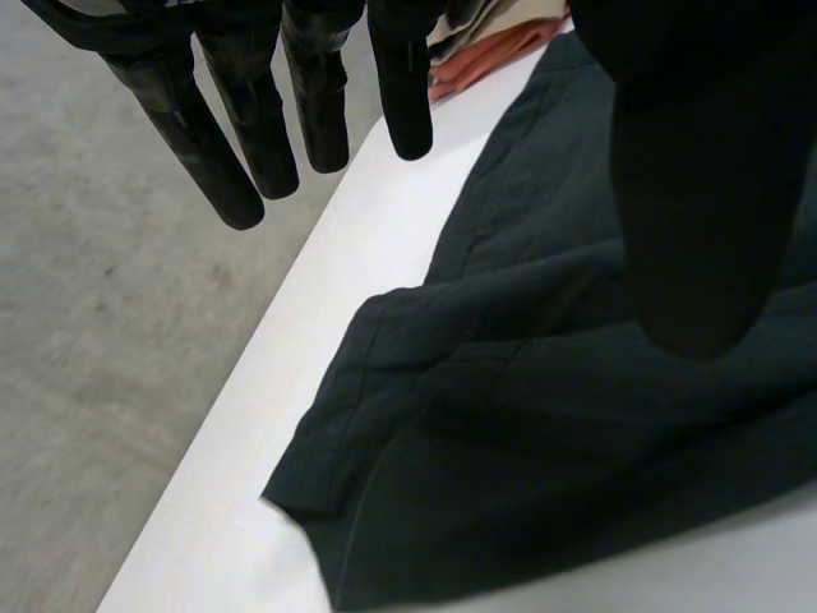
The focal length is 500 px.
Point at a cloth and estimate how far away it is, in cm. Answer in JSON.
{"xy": [487, 56], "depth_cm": 55.8}
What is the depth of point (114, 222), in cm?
54.1
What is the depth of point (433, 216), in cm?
46.3
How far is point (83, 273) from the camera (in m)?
0.508
